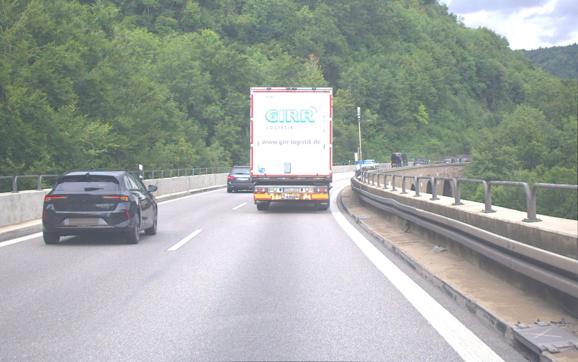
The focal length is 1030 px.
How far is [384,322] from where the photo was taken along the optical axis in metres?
9.93

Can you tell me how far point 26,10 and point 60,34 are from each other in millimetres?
2109

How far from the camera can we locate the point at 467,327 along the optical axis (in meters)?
9.58

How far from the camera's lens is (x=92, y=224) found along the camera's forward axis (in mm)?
18005

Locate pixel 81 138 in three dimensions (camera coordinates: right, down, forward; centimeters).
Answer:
(-851, -157, 4264)

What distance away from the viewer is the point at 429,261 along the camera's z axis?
14718mm

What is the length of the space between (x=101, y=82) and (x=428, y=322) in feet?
145

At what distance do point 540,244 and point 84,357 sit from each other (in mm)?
4681

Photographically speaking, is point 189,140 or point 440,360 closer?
point 440,360

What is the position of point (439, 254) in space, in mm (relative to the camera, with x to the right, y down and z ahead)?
(2275, 1142, 15411)

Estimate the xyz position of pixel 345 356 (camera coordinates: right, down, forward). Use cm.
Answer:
(46, 141, 821)

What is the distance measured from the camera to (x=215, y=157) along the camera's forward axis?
261ft

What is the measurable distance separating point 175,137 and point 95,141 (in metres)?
22.1

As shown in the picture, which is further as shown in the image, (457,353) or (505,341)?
(505,341)

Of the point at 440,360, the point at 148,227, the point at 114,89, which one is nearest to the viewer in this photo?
the point at 440,360

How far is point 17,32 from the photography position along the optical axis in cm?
4293

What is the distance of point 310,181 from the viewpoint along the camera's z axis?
34.9 meters

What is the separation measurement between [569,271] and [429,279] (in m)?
5.06

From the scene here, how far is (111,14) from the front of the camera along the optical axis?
64.9m

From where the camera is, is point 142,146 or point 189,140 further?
point 189,140

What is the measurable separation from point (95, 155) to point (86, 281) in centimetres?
3049

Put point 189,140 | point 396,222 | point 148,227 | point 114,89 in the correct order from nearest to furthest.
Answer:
point 148,227 → point 396,222 → point 114,89 → point 189,140

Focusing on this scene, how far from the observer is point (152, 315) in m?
10.2
